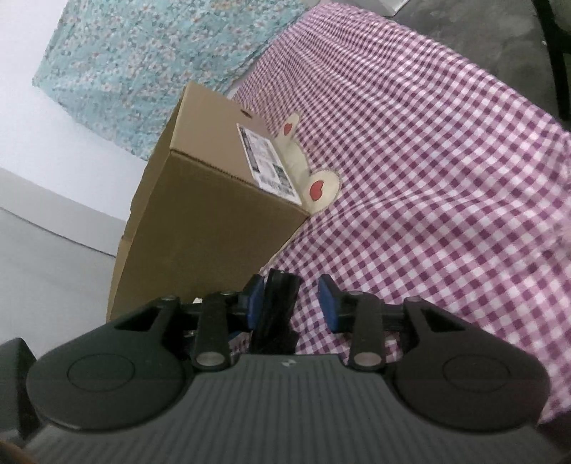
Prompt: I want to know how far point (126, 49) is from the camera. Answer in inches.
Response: 39.8

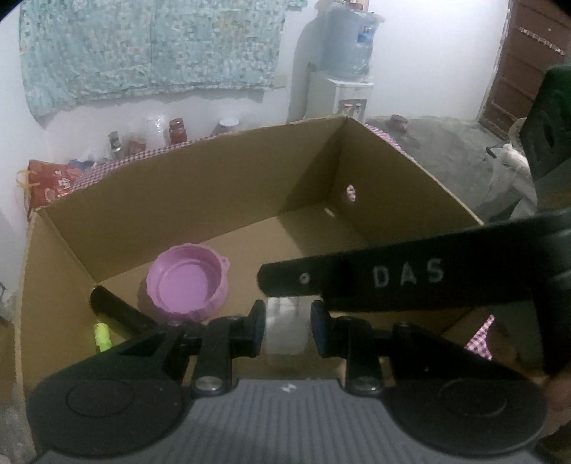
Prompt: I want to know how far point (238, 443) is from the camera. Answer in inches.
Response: 1.7

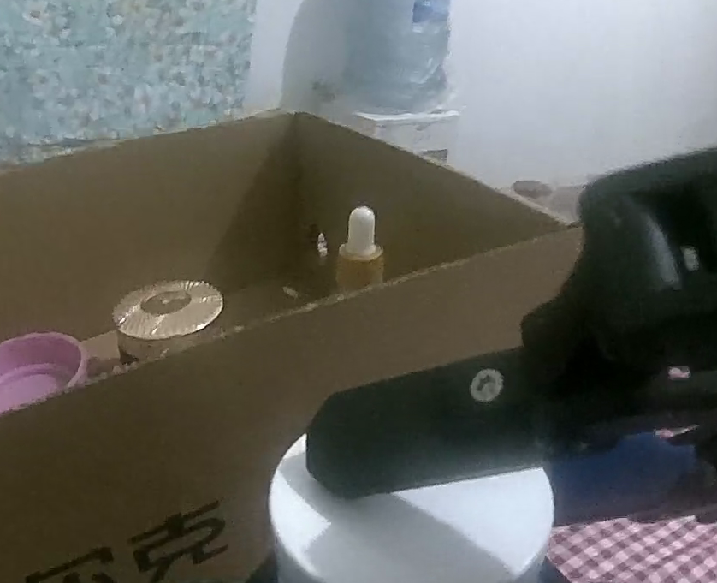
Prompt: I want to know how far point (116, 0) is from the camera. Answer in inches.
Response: 51.7

